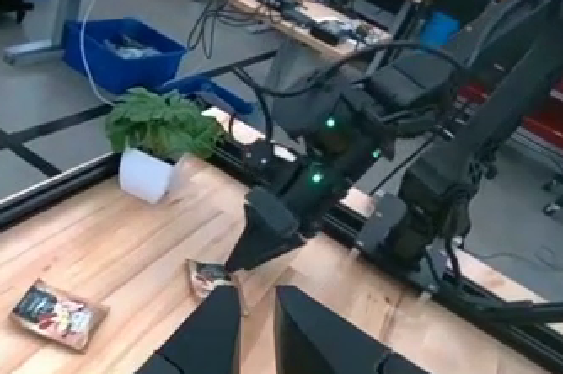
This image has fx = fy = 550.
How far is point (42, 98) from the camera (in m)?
2.590
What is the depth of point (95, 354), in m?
0.484
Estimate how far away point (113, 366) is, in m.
0.480
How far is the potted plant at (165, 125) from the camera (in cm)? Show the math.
True span ≈ 11.4 cm
Opposite edges: (120, 166), (191, 103)
Span in the image = sqrt((191 - 120)^2 + (166 - 103)^2) = 95 px
Depth = focal length * true span / span in the image = 550 * 11.4 / 95 = 66.0 cm
